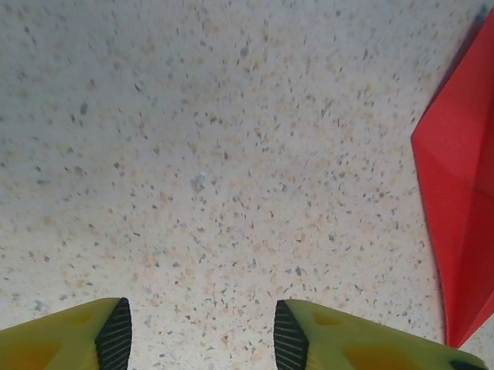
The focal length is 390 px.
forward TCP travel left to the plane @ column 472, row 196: 144 mm
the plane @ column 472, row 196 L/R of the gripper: Right
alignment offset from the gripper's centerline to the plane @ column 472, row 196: 168 mm right, then 48 mm down
